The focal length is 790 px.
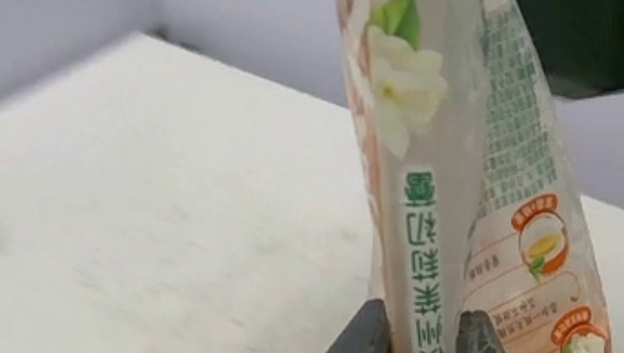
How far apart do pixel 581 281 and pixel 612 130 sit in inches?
25.80

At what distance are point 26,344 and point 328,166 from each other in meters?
0.309

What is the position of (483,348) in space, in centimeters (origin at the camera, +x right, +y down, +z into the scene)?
(2.5, 2.5, 11.3)

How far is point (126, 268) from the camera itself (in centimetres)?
65.4

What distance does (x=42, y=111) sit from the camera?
829 mm

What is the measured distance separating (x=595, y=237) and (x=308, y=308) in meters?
0.276

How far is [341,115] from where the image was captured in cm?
84.7

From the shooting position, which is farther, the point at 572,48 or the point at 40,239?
the point at 40,239

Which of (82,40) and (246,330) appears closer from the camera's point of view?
(246,330)

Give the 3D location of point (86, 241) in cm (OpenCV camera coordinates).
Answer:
(-17.9, 5.4, 68.0)

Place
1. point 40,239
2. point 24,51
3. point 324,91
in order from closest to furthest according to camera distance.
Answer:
point 40,239
point 24,51
point 324,91

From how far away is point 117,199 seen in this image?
2.377 feet

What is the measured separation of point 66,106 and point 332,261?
33.8 centimetres

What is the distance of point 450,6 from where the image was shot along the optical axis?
94mm

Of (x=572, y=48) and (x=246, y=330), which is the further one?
(x=246, y=330)

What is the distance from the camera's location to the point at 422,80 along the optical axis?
9.5cm

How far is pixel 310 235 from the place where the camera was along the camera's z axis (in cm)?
69.0

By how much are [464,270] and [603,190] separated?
0.742 metres

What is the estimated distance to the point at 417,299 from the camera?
0.104m

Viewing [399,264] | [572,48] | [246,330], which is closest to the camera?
[399,264]

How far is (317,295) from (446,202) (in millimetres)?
537

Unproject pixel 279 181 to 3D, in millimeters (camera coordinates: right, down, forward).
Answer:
(-27, 5, 750)

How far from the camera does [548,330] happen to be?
14.7cm
